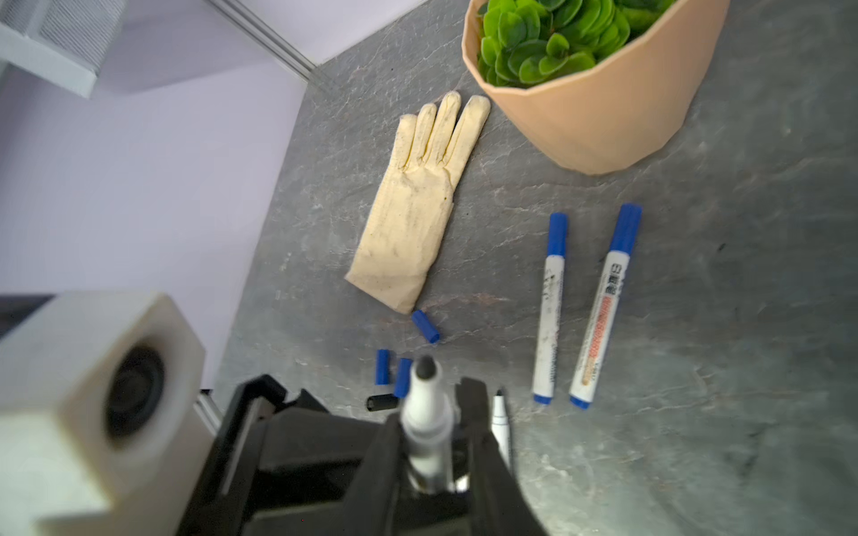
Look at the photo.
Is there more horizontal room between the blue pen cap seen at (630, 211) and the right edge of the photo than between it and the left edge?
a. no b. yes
a
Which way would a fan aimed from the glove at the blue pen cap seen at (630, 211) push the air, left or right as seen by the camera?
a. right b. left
a
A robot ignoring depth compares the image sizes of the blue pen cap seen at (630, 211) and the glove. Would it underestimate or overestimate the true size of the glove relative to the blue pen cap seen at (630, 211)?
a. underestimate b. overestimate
a
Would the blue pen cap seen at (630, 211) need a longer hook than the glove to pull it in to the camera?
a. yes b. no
b
